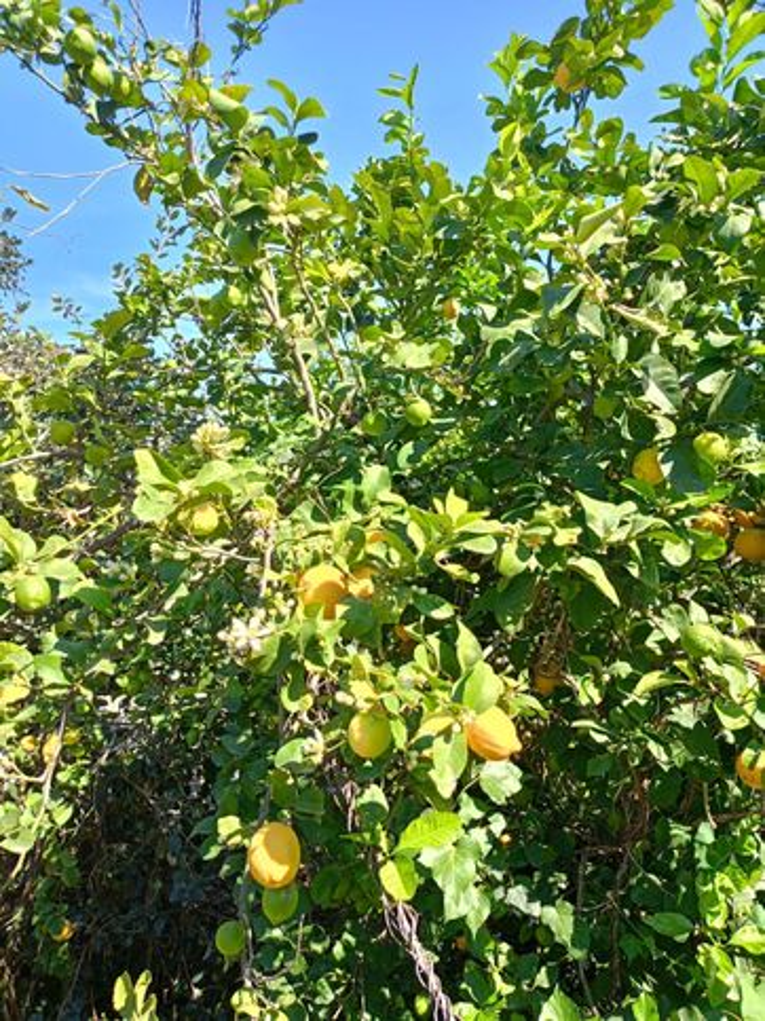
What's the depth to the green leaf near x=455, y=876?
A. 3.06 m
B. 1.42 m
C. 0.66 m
B. 1.42 m
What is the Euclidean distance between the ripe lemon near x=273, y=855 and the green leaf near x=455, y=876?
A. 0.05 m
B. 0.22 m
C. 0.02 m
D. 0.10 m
B. 0.22 m
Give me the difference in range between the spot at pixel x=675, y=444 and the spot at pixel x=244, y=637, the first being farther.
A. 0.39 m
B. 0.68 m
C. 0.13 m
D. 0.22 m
D. 0.22 m
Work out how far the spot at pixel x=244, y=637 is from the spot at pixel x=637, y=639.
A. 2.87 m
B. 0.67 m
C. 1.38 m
B. 0.67 m
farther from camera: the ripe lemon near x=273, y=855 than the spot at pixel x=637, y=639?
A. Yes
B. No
B. No
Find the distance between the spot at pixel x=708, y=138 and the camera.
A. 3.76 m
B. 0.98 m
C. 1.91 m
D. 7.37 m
C. 1.91 m
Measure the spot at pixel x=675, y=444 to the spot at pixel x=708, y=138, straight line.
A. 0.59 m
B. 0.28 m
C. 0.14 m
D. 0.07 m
A. 0.59 m
